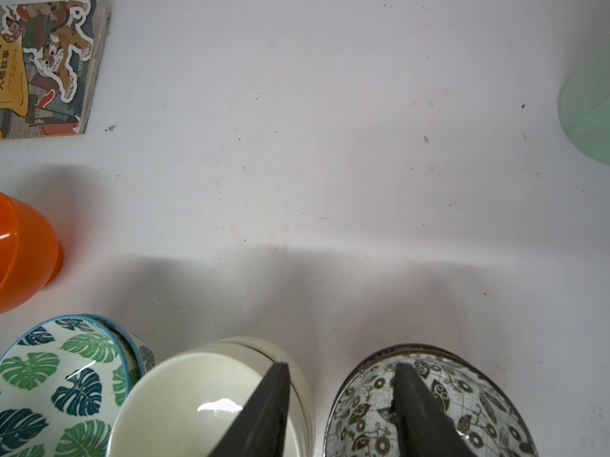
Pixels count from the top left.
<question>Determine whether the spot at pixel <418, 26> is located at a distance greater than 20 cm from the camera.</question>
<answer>Yes.</answer>
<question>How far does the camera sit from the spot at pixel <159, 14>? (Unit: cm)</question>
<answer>Approx. 36.4 cm.</answer>
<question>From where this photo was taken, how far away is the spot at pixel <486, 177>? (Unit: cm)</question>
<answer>Approx. 23.4 cm.</answer>
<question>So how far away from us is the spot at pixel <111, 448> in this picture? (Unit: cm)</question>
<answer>Approx. 16.6 cm.</answer>
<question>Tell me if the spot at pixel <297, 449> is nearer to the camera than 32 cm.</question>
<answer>Yes.</answer>
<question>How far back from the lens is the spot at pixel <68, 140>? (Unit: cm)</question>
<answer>Approx. 35.1 cm.</answer>
